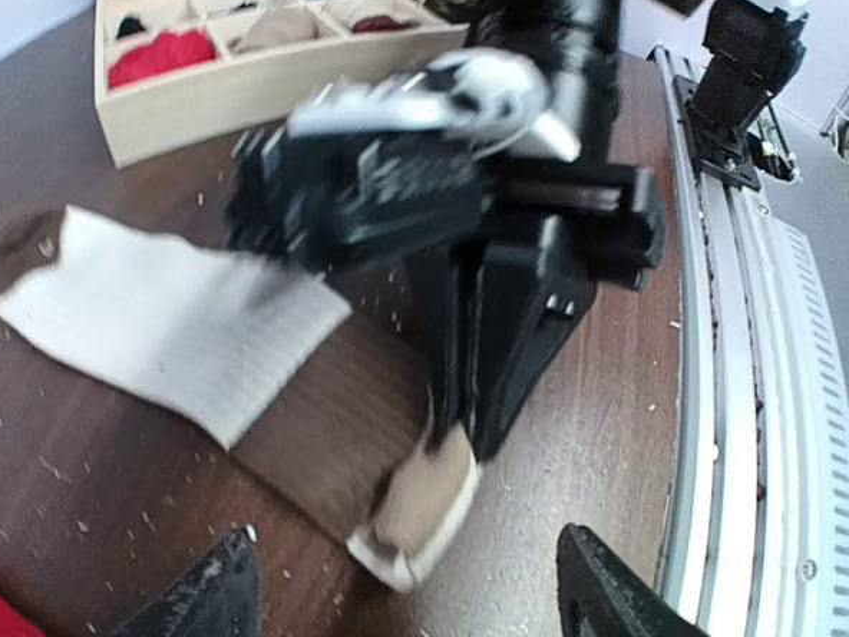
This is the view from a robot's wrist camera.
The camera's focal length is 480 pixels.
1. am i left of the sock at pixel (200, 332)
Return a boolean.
False
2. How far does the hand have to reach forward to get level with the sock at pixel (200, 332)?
Approx. 10.9 cm
